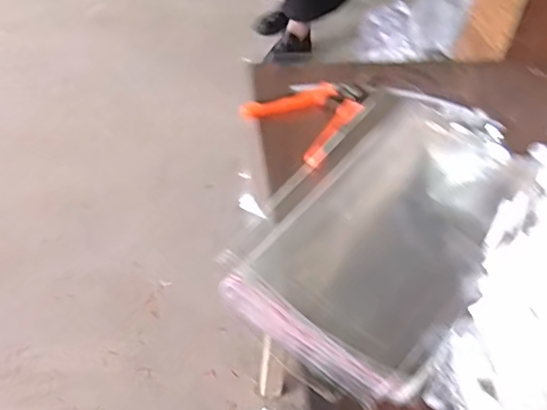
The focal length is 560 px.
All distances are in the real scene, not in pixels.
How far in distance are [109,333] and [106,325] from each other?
0.025 m

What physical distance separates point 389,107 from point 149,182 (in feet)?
3.340

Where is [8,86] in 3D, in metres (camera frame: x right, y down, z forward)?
(-0.881, -0.397, 1.869)

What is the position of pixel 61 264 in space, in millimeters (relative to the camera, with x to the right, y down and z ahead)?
(-525, 146, 1405)

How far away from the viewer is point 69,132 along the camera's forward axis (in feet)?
5.756

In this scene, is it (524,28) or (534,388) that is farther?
(524,28)

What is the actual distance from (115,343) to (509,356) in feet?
3.238

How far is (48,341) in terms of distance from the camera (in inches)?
49.81

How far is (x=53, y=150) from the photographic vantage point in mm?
1691

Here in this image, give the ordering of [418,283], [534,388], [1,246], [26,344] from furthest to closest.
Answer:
[1,246] → [26,344] → [418,283] → [534,388]

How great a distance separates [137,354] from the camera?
1.243 metres

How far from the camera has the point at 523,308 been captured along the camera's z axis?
480 mm

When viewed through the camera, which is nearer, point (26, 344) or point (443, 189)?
point (443, 189)

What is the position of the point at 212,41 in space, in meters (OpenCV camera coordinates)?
(-0.233, -0.630, 2.132)

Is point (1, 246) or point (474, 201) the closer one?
point (474, 201)

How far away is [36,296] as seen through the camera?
4.383ft

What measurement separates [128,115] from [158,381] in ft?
3.020

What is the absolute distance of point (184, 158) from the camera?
5.412 ft

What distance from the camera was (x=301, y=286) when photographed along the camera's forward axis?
1.708 ft

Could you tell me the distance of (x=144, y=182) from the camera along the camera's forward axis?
62.31 inches

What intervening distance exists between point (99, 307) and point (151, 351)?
18.3cm

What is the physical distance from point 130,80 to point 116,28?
0.382m

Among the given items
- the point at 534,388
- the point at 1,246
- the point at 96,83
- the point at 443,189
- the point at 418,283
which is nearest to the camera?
the point at 534,388
